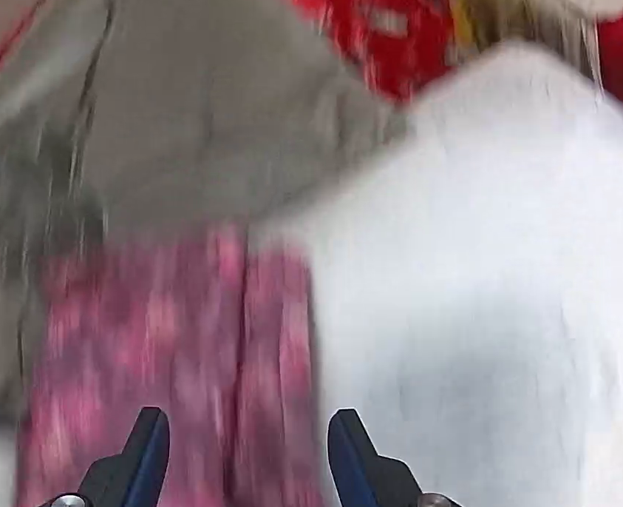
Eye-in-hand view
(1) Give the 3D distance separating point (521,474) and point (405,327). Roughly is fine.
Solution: 9 cm.
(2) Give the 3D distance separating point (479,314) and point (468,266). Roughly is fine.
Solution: 3 cm.
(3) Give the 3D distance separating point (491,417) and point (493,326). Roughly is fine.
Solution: 4 cm.
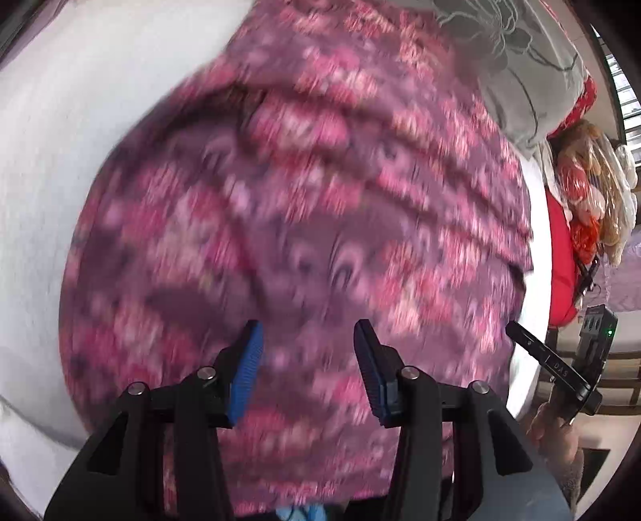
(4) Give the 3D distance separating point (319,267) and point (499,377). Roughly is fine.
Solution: 31 cm.
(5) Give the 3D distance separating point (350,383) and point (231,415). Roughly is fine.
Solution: 13 cm.
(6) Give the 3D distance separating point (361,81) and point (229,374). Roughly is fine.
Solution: 22 cm.
